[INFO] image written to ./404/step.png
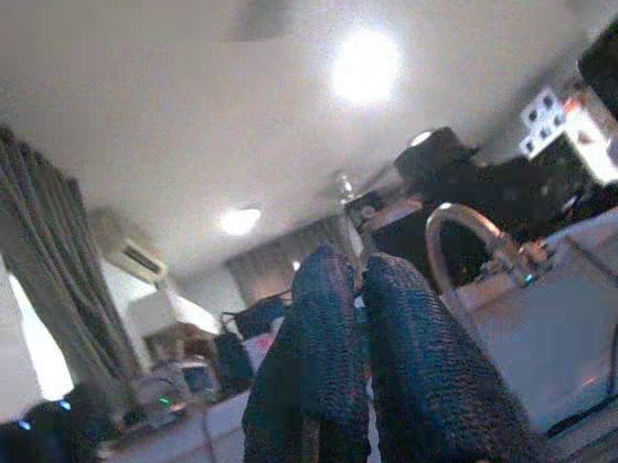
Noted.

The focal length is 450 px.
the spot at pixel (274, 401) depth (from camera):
6.2 cm
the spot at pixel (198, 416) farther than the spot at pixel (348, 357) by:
47.7 cm
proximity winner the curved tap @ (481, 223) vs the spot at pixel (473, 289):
The curved tap @ (481, 223)
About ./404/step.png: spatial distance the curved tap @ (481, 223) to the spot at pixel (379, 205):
40.2 cm
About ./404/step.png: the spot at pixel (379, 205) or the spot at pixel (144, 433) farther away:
The spot at pixel (379, 205)
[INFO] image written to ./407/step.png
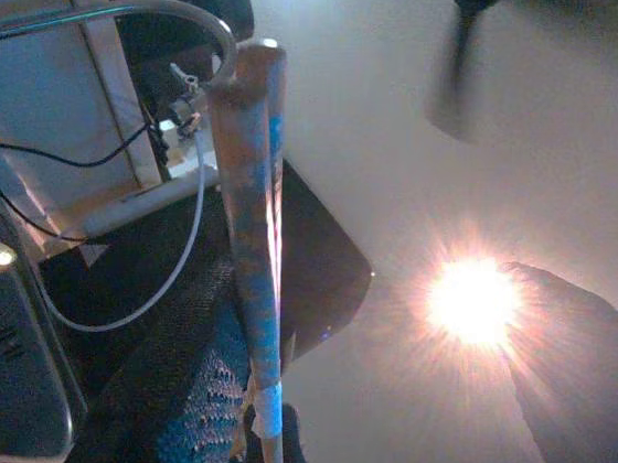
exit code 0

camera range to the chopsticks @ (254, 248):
7.1 cm
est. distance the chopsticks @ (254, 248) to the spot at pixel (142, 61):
65.0 cm
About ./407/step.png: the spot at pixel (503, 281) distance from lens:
9.2 cm
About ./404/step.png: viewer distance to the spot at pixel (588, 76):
57.6 cm
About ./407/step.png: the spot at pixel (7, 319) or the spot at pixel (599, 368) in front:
The spot at pixel (599, 368)
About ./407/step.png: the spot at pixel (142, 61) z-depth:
63.0 cm
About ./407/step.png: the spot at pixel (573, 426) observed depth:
6.8 cm
